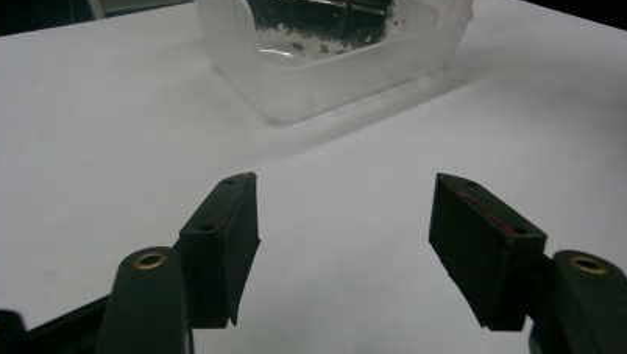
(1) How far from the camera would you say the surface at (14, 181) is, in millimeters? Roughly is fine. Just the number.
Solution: 211
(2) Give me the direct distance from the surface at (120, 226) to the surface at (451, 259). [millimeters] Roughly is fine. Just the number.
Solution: 180
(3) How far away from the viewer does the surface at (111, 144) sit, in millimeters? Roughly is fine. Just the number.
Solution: 239
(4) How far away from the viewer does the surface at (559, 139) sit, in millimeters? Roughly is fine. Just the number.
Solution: 278
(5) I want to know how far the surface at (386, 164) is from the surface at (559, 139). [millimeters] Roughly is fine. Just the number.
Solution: 157
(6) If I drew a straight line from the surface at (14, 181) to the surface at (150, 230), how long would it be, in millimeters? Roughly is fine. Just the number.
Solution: 100
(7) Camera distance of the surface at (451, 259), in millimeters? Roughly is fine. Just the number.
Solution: 90
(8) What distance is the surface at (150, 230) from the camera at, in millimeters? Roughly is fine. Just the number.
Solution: 192
